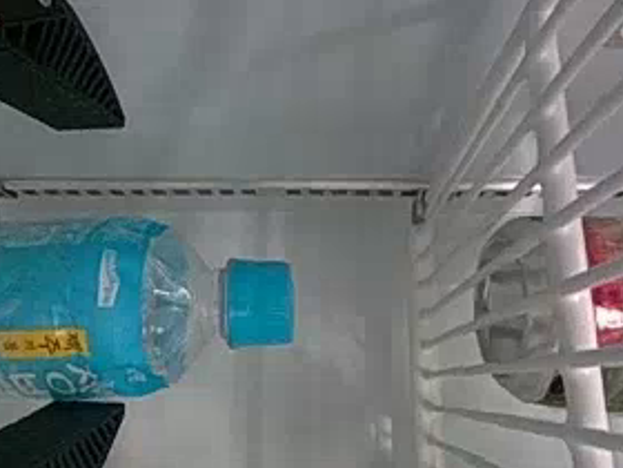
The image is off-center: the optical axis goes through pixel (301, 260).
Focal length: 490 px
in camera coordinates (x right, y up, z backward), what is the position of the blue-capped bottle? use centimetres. (-6.9, -1.4, -13.7)
